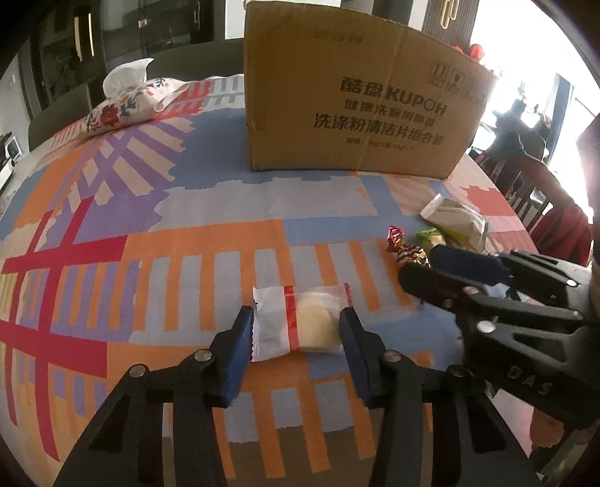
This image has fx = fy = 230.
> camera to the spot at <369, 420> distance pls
roughly 3.8 in
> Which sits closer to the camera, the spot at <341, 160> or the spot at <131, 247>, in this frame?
the spot at <131, 247>
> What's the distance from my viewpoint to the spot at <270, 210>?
roughly 6.7 in
